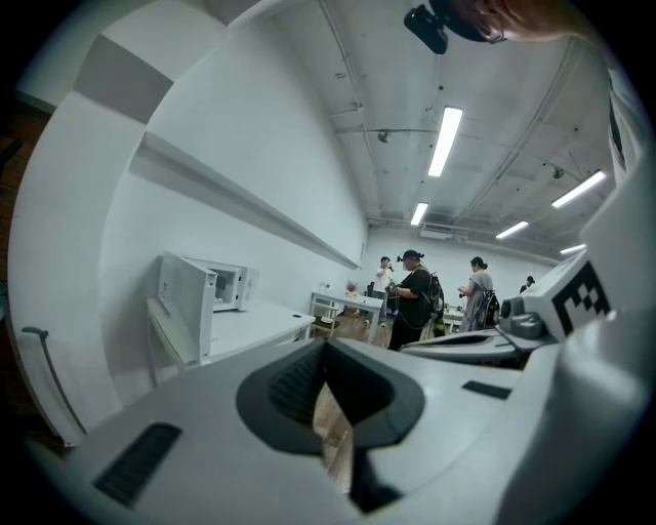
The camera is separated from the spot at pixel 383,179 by 2.9 meters.
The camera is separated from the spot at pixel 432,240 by 4.4 meters.
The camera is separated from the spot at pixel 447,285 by 4.0 meters.
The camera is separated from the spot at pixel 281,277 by 1.5 meters.
